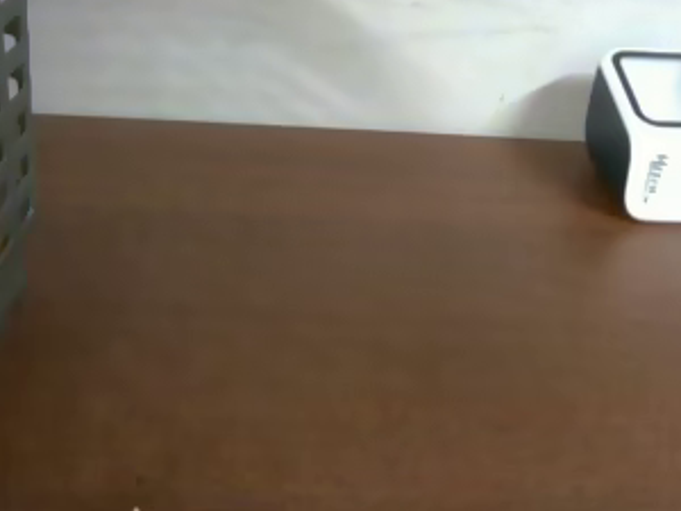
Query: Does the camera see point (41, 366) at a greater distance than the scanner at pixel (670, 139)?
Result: No
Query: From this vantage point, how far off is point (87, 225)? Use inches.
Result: 18.6 in
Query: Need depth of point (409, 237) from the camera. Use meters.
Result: 0.479 m
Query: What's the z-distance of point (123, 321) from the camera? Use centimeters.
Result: 39.4 cm
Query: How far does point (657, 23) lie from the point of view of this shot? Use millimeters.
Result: 574 mm
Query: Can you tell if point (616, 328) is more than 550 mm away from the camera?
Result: No
